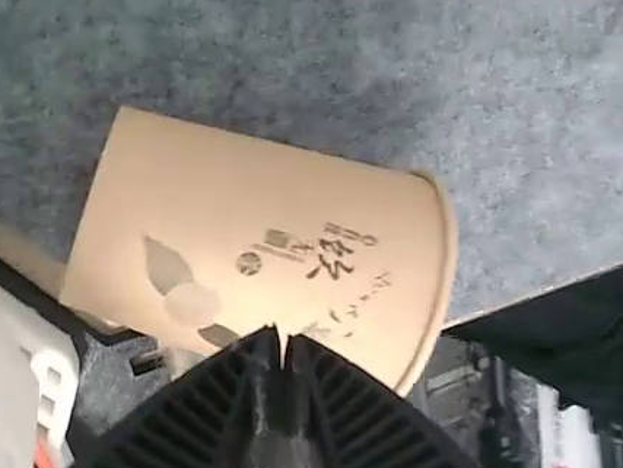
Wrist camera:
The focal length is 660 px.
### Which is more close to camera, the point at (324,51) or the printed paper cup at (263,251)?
The printed paper cup at (263,251).

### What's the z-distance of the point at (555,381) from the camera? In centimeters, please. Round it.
~78cm.

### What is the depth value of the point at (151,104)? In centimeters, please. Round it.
~19cm.

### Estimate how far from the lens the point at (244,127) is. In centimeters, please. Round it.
~20cm.

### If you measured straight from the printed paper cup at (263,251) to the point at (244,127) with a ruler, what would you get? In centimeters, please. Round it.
~5cm.

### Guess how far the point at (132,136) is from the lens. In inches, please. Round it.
~7in.

